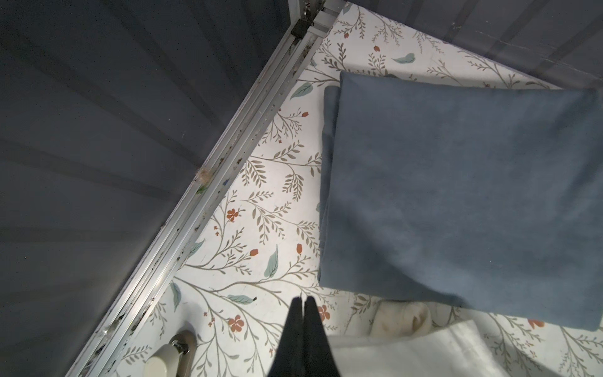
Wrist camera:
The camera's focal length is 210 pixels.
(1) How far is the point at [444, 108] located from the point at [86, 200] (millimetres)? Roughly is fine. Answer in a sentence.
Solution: As the crow flies, the point at [444, 108] to the point at [86, 200] is 354 mm.
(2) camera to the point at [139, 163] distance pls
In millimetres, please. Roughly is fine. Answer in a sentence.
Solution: Relative to the camera, the point at [139, 163] sits at a depth of 221 mm.
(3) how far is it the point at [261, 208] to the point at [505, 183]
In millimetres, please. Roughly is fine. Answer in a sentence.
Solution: Between the point at [261, 208] and the point at [505, 183], the distance is 244 mm.
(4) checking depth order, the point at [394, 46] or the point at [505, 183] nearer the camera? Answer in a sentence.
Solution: Between the point at [394, 46] and the point at [505, 183], the one more in the foreground is the point at [505, 183].
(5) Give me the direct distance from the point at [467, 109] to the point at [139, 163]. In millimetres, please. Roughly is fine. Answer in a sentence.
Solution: A string stretched from the point at [467, 109] to the point at [139, 163] would measure 342 mm.
